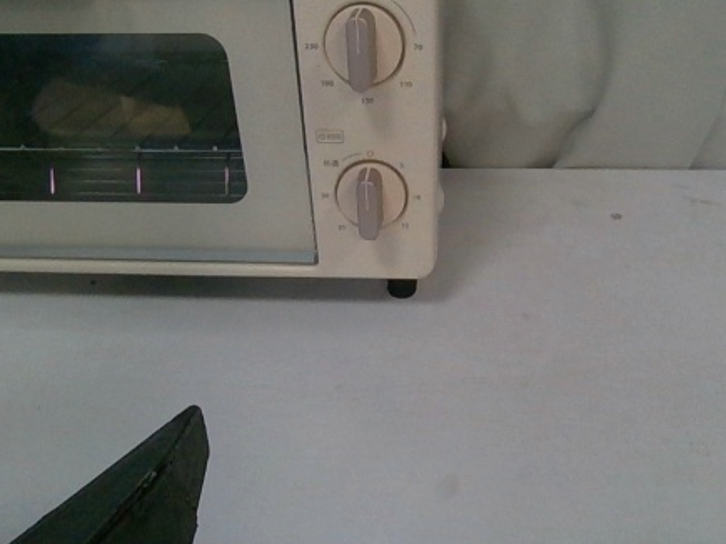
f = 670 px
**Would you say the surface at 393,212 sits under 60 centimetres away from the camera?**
yep

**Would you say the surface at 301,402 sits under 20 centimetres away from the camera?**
nope

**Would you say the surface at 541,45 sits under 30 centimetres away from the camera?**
nope

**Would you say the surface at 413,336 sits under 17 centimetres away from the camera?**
nope

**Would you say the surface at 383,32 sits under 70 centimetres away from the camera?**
yep

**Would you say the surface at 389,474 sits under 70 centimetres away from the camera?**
yep

